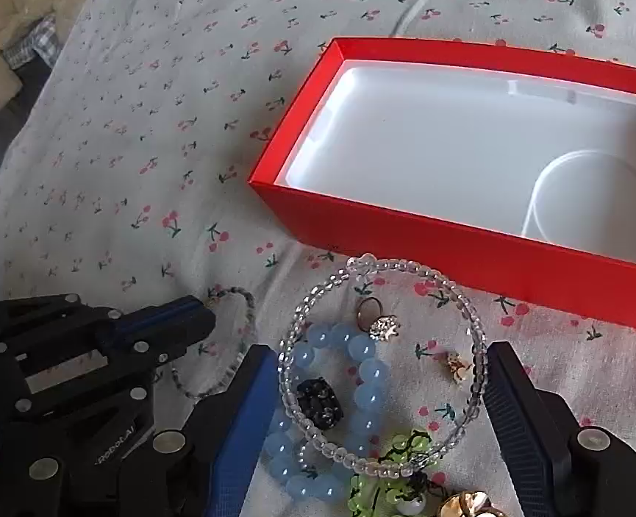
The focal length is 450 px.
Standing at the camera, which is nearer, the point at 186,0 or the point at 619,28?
the point at 619,28

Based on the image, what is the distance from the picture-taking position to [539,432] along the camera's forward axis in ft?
0.245

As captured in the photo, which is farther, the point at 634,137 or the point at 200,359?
the point at 200,359

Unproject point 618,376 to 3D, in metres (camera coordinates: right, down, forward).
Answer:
(0.115, 0.048, 0.143)

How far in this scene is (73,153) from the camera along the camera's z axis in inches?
14.42

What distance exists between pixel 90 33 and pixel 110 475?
674mm

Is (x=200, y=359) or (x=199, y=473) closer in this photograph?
(x=199, y=473)

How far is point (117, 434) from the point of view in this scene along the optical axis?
14.4 centimetres

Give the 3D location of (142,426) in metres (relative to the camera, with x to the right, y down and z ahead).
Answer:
(-0.069, 0.064, 0.158)

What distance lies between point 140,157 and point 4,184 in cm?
33.4

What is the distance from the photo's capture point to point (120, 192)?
0.300 m

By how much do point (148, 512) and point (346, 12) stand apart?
0.328 m

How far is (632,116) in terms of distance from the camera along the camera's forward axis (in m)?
0.148

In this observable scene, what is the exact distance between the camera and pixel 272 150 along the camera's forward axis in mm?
194

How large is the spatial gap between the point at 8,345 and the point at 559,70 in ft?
0.875

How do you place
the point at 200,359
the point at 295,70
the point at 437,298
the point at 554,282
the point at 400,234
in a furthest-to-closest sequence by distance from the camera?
the point at 295,70 → the point at 200,359 → the point at 437,298 → the point at 400,234 → the point at 554,282

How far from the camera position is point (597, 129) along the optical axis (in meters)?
0.157

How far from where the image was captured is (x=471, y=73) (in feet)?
0.607

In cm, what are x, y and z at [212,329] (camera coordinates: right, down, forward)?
(-5.3, 3.6, 22.2)

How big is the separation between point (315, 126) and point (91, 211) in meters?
0.197

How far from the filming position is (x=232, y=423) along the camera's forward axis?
8.6cm

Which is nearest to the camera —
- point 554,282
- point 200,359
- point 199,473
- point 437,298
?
point 199,473

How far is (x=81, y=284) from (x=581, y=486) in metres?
0.296
